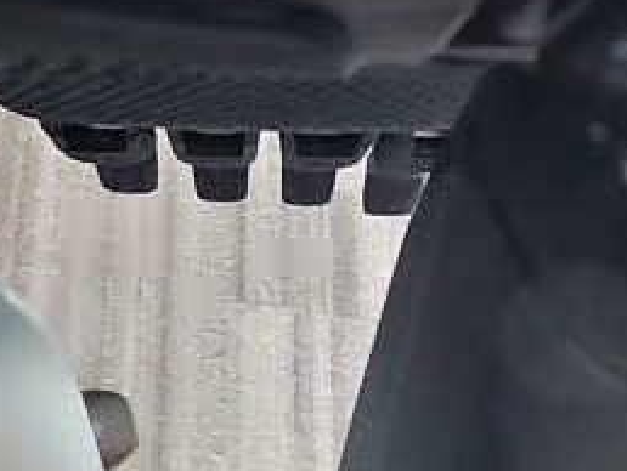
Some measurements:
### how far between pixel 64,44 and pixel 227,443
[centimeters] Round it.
60

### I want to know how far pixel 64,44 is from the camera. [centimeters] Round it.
6

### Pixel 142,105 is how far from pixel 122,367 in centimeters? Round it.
55

